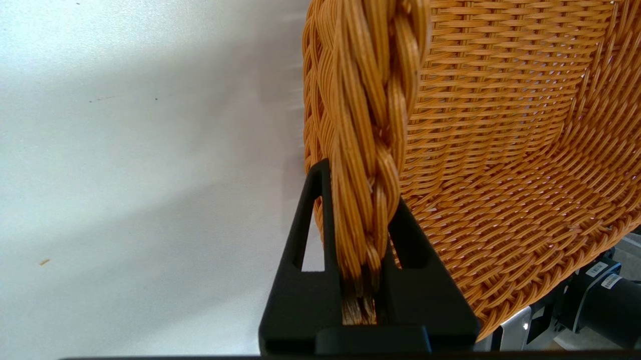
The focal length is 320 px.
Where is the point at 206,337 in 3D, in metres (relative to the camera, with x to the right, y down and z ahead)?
(-0.068, 0.087, 0.183)

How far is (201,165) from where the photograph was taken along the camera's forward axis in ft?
0.493

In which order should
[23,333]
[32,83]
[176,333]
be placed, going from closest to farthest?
1. [32,83]
2. [23,333]
3. [176,333]

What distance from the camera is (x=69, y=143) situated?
0.400 feet

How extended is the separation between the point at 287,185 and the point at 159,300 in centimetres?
8.7

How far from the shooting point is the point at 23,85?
0.110 m

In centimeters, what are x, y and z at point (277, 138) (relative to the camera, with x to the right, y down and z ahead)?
(-2.5, -2.4, 16.6)

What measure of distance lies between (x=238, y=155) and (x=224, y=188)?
0.018 metres

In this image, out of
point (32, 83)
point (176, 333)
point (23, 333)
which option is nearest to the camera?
point (32, 83)

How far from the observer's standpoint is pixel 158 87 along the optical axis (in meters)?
0.131

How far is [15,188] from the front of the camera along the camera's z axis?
4.66 inches

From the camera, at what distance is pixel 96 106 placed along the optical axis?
0.122 m

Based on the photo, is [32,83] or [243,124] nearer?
[32,83]

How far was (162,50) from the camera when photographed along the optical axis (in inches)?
4.99

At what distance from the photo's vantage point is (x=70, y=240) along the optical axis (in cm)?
13.3

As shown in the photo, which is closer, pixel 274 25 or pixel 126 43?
pixel 126 43

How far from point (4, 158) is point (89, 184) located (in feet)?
0.085

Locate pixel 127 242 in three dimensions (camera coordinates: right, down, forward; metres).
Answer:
(-0.089, 0.026, 0.145)

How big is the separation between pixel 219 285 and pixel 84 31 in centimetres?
13.0

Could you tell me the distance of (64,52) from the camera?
0.112 m

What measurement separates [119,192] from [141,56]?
0.057 meters

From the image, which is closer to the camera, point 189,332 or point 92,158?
point 92,158

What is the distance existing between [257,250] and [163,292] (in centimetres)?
5.1
